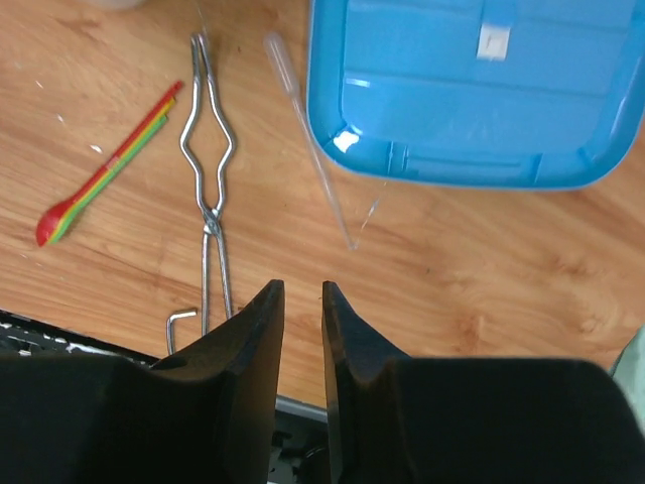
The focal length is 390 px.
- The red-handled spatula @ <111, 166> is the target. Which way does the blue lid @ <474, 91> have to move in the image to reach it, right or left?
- Left
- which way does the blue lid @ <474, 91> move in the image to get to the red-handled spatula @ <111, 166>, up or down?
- Down
